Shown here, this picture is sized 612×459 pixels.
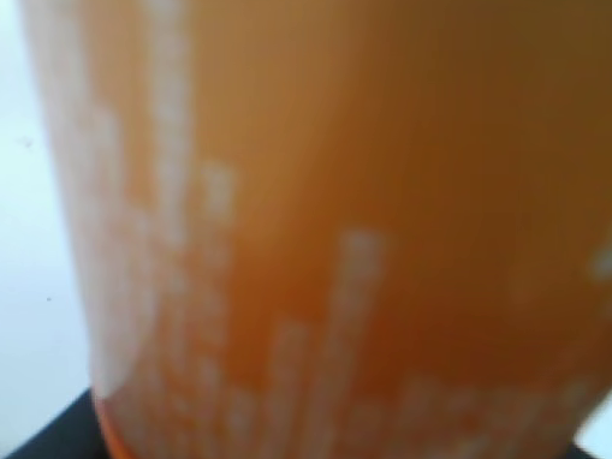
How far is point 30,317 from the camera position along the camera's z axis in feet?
0.596

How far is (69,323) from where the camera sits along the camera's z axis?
0.185 metres

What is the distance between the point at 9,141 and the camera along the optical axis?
225 millimetres

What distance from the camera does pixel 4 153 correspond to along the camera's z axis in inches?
8.69

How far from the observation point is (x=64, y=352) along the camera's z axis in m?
0.178

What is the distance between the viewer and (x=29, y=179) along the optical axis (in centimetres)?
21.6

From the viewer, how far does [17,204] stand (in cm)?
20.7

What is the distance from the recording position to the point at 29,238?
0.200 m
